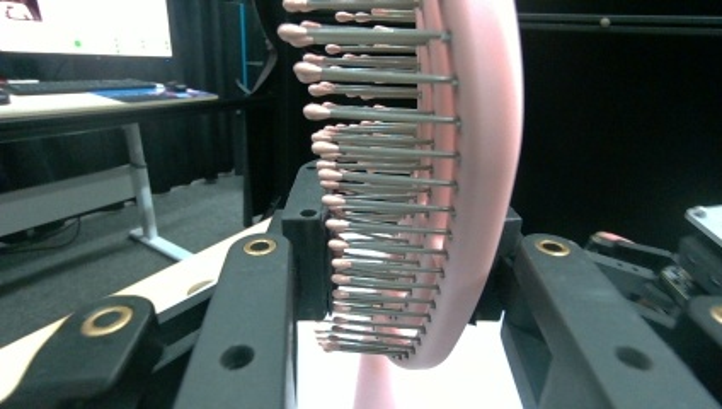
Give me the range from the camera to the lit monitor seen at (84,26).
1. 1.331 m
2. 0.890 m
1
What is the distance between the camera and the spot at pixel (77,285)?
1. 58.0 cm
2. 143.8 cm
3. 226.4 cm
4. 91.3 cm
2
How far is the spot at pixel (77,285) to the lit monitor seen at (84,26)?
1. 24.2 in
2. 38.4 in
2
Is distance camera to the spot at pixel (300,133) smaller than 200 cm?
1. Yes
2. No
1
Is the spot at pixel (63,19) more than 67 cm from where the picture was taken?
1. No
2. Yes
2
